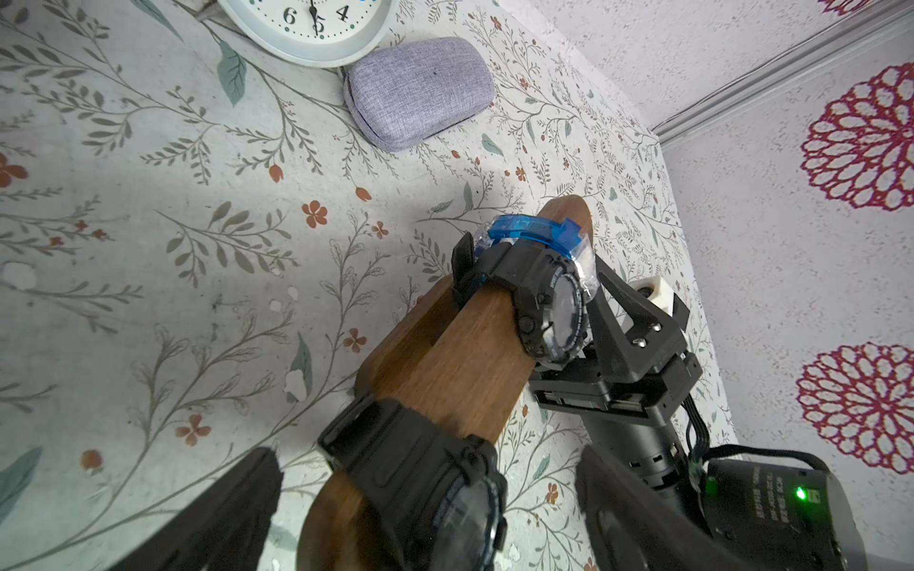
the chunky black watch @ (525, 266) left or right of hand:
right
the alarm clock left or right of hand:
left
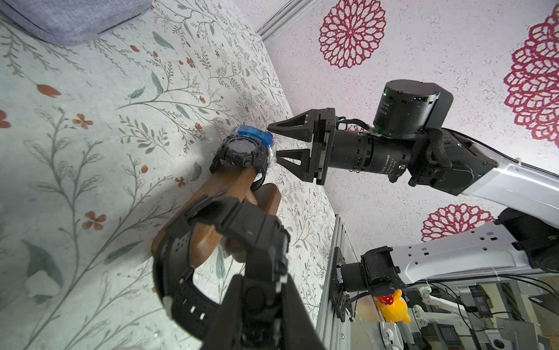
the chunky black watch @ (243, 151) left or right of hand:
left
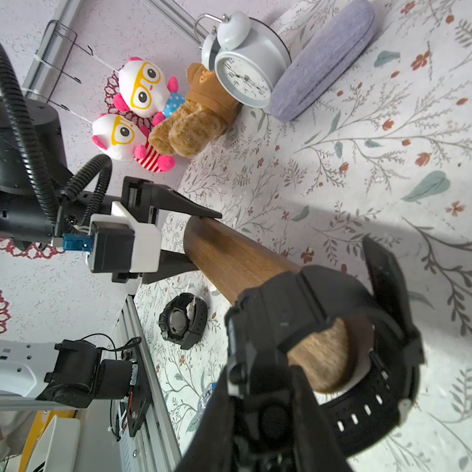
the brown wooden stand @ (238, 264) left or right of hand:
left
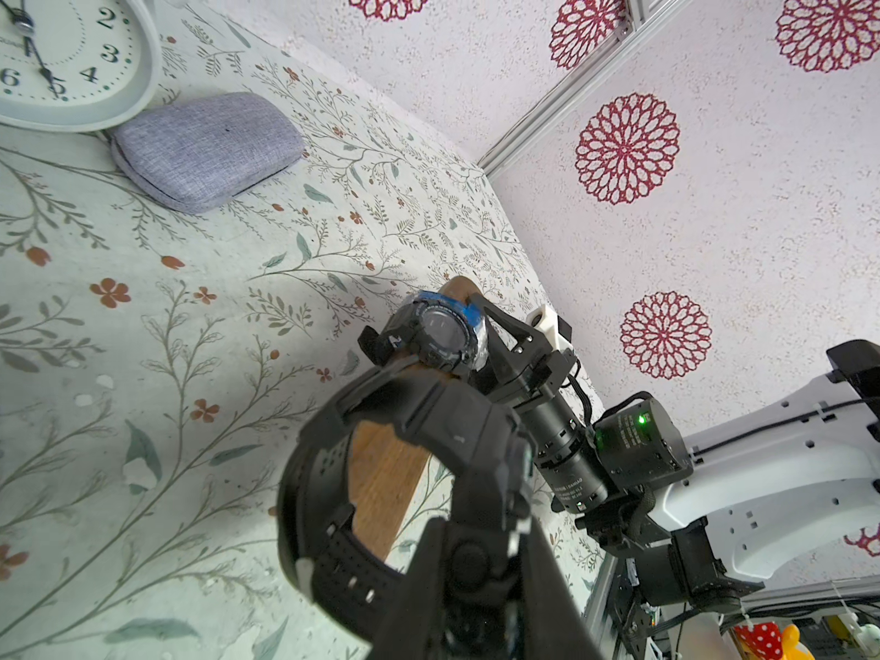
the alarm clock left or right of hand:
left
